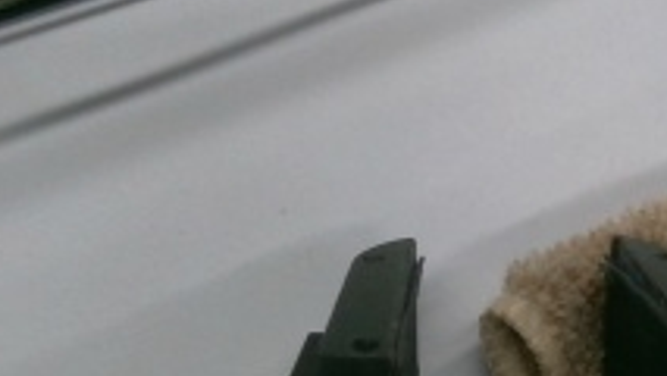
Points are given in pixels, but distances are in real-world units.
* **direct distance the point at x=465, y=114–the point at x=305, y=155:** 3.3 centimetres
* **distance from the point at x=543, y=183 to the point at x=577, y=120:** 1.7 centimetres
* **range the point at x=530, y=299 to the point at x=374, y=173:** 4.3 centimetres
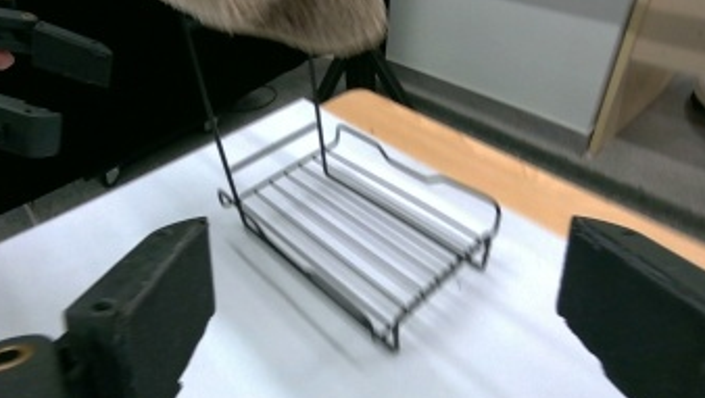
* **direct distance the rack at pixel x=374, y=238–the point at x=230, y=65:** 140.0 centimetres
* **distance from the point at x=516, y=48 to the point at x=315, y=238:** 127.7 centimetres
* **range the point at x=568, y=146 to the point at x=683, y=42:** 41.9 centimetres
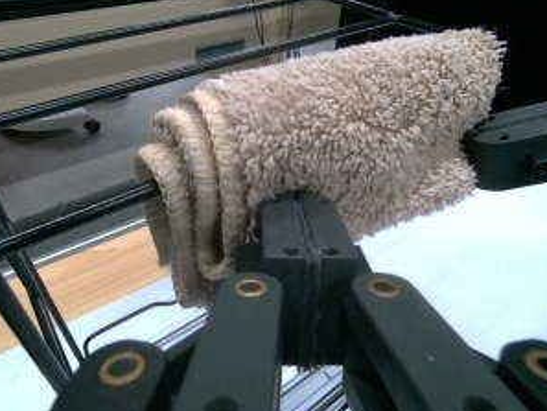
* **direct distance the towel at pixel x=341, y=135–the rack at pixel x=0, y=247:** 9.6 centimetres
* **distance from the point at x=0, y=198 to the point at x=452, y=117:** 156.2 centimetres
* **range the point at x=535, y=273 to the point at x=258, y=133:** 43.6 centimetres
